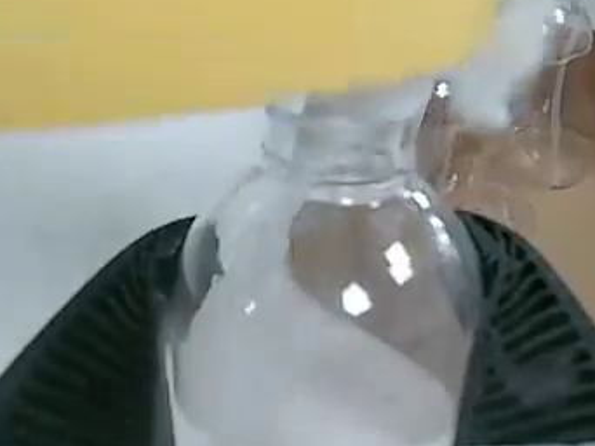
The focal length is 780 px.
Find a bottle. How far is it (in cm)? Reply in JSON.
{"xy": [322, 317], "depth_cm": 10.1}
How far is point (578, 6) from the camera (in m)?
0.251
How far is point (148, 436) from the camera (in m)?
0.086
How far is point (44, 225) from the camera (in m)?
0.290
